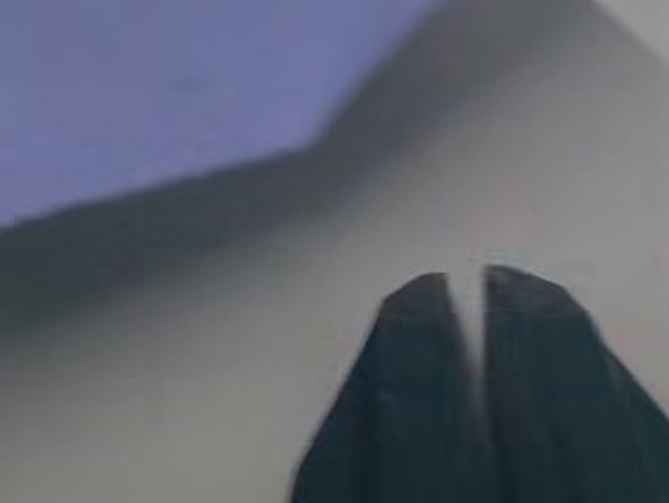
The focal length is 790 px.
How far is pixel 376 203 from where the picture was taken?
11.0cm

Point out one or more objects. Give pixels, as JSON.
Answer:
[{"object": "small gap away", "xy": [463, 283]}]

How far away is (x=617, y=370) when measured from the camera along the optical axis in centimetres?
7.2

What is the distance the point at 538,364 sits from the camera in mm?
71

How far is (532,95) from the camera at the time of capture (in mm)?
119

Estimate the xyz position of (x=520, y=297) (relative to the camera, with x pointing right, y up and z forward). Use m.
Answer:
(0.019, -0.005, 0.080)

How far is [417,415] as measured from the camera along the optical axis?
0.068 m

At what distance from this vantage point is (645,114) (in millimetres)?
120

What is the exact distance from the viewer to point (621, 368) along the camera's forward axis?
0.075 m

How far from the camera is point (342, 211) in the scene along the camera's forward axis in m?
0.109

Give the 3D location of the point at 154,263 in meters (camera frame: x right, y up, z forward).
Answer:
(-0.022, -0.001, 0.100)
